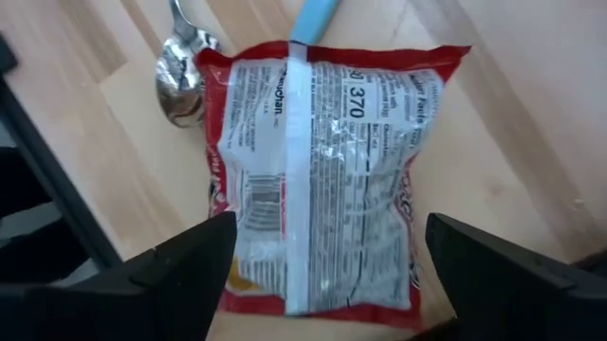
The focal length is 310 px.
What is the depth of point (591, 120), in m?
0.154
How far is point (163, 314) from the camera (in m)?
0.063
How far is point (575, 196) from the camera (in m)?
0.160
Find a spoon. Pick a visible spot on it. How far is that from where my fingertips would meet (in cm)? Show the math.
Where the fingertips would meet: pixel (335, 225), depth ≈ 10.9 cm
Spoon: pixel (180, 83), depth ≈ 16.7 cm
Forward = object depth - fingertip depth = 16.7 - 10.9 = 5.8 cm
Right of the fingertips ≈ -7.8 cm
Down from the fingertips ≈ -6.7 cm
Total distance = √(forward² + right² + down²) = √(5.8² + (-7.8)² + (-6.7)²) = 11.8 cm
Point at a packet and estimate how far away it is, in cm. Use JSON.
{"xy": [321, 112], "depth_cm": 12.3}
